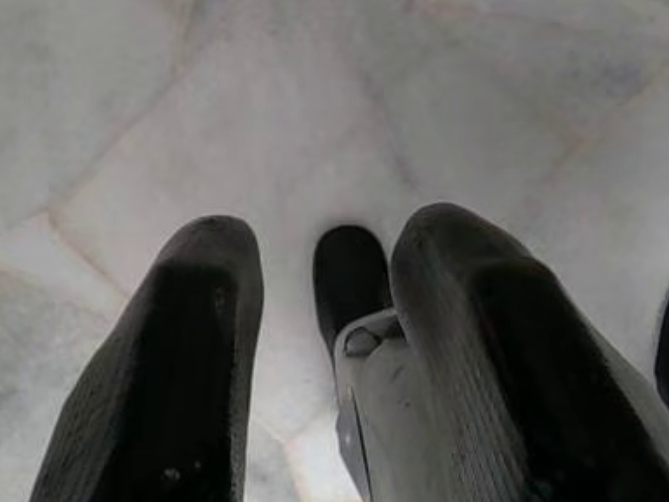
Prompt: How far back is pixel x=25, y=416 relative to pixel x=416, y=224, as seen by the camera (m)? Just the number.
Response: 0.596

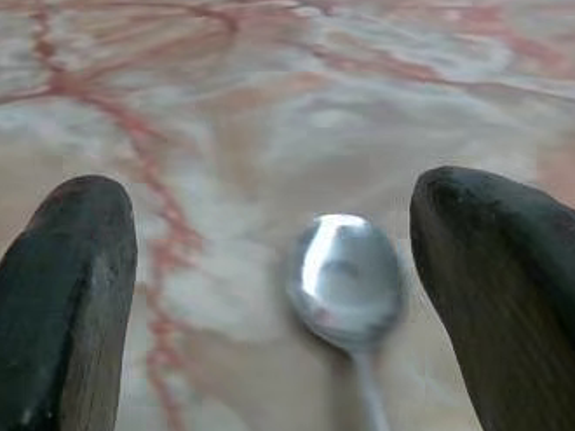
Prompt: How far back is pixel x=223, y=283 relative to pixel x=473, y=372, as seen by the camera (m)? Just the number.
Response: 0.174

